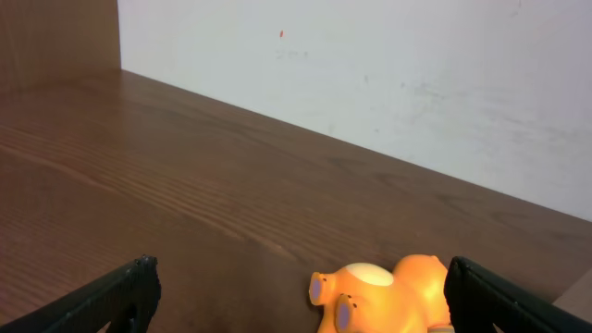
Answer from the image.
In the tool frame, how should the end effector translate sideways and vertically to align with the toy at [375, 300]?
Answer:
The gripper should go 56 millimeters right and 109 millimeters down.
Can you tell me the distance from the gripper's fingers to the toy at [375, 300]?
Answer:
About 147 millimeters straight-line.
